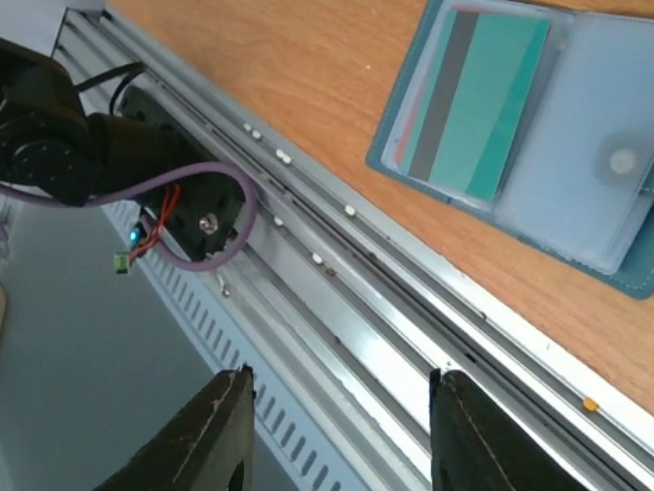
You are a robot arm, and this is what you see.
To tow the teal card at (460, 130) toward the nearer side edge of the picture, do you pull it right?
yes
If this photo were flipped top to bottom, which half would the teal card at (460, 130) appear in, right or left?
right
